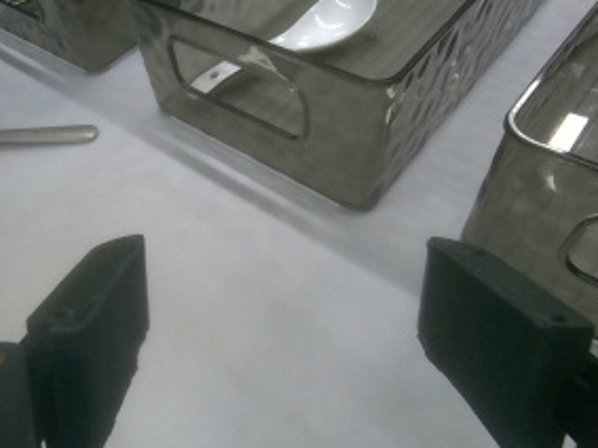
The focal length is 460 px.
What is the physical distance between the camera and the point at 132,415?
171 mm

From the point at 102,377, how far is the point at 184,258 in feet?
0.48

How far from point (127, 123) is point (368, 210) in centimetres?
15.5

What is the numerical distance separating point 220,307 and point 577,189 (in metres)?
0.14

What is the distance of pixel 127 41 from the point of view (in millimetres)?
310

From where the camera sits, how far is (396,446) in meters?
0.17

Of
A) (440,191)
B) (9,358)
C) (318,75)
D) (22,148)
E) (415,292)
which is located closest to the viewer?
(9,358)

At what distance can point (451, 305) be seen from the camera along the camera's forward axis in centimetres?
9.2

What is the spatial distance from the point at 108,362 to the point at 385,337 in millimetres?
138

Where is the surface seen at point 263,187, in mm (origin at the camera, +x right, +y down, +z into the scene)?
(-19, -19, 240)

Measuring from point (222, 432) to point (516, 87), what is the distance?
0.25m

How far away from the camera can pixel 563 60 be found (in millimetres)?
185

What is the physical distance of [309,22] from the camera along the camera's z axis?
11.75 inches

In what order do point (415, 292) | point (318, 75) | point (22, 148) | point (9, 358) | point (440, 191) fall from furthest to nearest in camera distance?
point (22, 148) > point (440, 191) > point (415, 292) > point (318, 75) > point (9, 358)

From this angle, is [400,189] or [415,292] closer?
[415,292]

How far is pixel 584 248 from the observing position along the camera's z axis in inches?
8.43

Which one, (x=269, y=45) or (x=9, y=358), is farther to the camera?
(x=269, y=45)

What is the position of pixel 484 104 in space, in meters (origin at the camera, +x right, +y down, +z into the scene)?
(0.103, -0.067, 0.274)

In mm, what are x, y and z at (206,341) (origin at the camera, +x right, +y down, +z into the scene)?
(-39, 50, 190)

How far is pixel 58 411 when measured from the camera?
0.210 ft

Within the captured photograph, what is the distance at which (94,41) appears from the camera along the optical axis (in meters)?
0.29

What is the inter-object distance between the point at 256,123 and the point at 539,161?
0.12 meters
